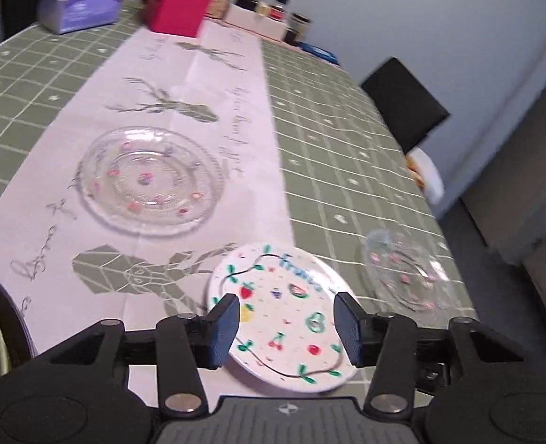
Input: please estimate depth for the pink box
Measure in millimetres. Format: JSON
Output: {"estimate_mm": 630}
